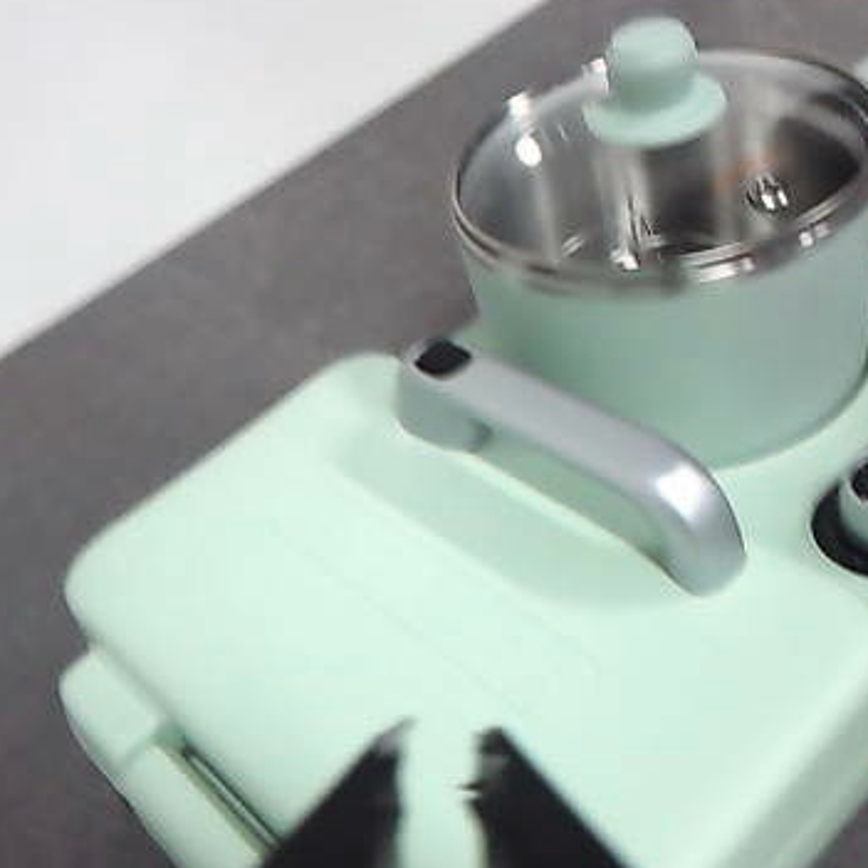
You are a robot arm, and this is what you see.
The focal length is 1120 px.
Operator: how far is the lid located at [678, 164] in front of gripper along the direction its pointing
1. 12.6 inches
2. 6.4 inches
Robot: 1
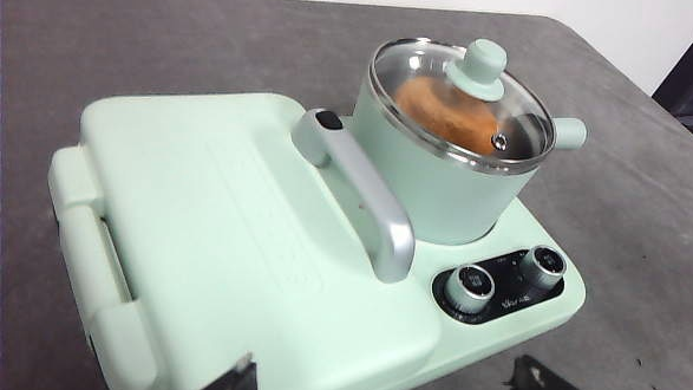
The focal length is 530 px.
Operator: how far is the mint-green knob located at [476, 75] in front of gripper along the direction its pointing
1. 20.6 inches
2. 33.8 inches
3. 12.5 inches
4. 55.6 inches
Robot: 3
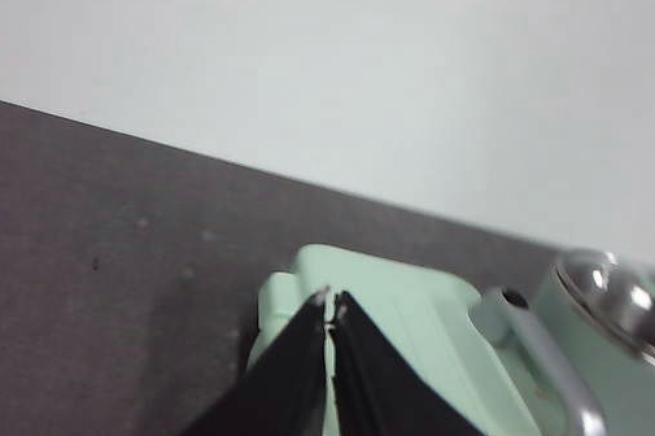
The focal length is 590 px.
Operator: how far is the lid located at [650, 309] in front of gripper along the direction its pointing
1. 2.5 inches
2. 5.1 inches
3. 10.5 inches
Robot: 3
